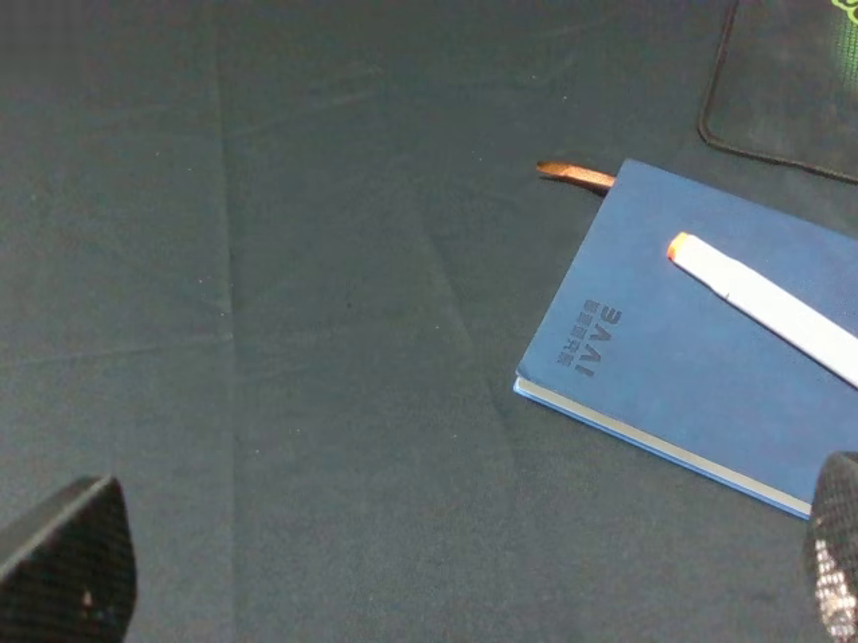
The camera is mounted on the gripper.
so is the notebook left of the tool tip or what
no
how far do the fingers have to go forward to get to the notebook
about 23.4 centimetres
